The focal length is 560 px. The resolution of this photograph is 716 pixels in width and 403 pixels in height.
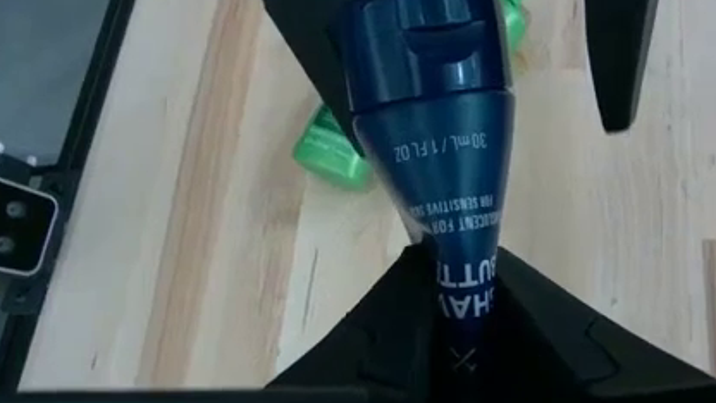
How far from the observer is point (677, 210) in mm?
217

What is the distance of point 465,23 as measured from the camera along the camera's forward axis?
8.2cm

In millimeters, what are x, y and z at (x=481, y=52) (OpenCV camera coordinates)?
(18, -22, 82)

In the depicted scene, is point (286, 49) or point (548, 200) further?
point (286, 49)

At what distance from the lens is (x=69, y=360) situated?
29.5 cm

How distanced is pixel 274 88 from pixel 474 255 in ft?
0.79

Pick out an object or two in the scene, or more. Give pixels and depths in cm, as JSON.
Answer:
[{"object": "dark blue tube", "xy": [432, 133], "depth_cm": 8.2}]

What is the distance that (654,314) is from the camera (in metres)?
0.21

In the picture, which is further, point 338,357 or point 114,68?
point 114,68

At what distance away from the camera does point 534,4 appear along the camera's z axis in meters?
0.27

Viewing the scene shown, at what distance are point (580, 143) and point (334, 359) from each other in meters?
0.20

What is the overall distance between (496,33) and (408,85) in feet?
0.05

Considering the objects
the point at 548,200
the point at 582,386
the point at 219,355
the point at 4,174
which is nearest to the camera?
the point at 582,386

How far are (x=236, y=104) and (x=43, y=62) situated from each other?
1.70 meters

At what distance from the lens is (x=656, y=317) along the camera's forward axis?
208 mm

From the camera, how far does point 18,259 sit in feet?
0.97

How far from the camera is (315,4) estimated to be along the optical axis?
0.11 meters

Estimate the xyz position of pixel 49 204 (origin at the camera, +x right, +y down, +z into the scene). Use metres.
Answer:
(-0.161, 0.001, 0.310)
